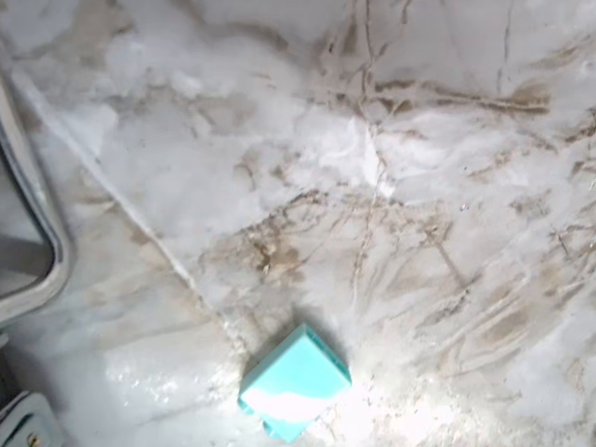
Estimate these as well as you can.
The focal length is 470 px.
what is distance of the chrome handle near (11, 139) to the camera -> 20.3 cm
what is distance of the light blue brick near (295, 379) to the camera -> 20.2 cm
what is distance of the surface at (456, 29) to the camera -> 19.6 cm
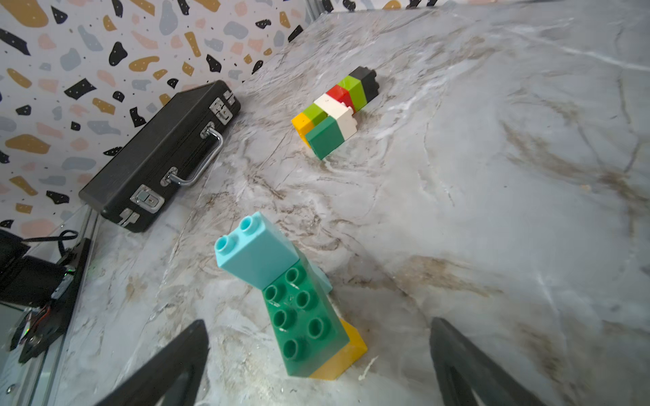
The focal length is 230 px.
what is distance of the dark green leg near (325, 135) to the camera -> 26.8 cm
what is distance of the surface at (401, 288) to the camera -> 16.6 cm
what is distance of the surface at (485, 303) to the camera -> 14.1 cm
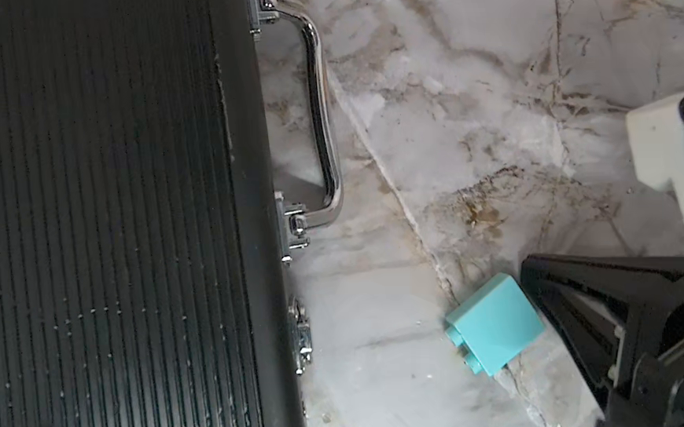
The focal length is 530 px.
what is distance of the small light-blue square lego brick near (495, 323) to the camera -> 28.0 cm
what is distance of the surface at (608, 39) to the camera -> 30.3 cm
what is distance of the surface at (612, 11) to the camera -> 30.4 cm
